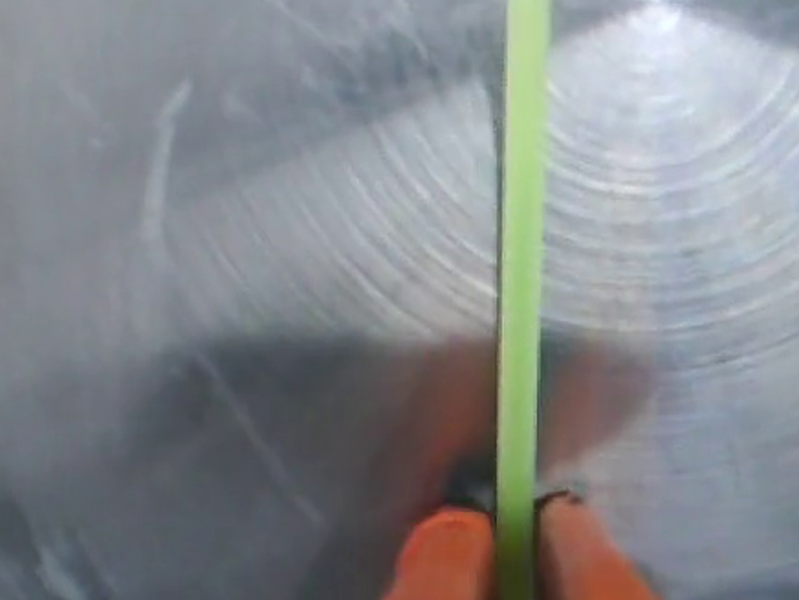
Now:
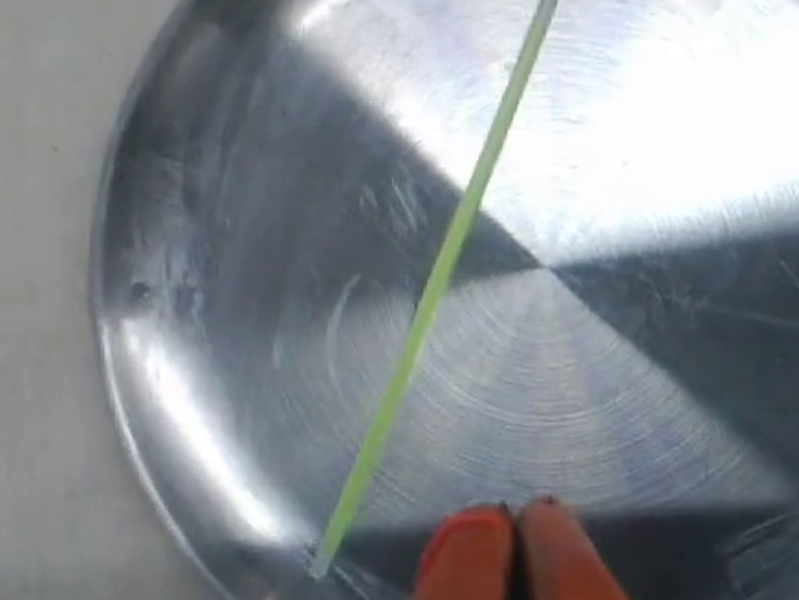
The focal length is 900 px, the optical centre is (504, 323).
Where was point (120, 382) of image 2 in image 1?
out of view
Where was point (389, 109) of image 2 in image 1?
out of view
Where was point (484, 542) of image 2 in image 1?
on the gripper
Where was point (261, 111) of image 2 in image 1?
out of view
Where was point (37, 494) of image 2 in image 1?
out of view
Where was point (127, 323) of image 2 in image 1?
out of view
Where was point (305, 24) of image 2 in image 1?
out of view
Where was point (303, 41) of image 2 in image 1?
out of view
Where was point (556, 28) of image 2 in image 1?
out of view
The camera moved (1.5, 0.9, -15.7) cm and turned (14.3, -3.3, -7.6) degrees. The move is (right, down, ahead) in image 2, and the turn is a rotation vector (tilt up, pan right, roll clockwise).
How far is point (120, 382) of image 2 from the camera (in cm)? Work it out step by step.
Same point in image 1: out of view, so can't triangulate
Depth ~ 26.7 cm
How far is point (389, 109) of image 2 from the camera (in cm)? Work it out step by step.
Same point in image 1: out of view, so can't triangulate
Depth ~ 26.9 cm
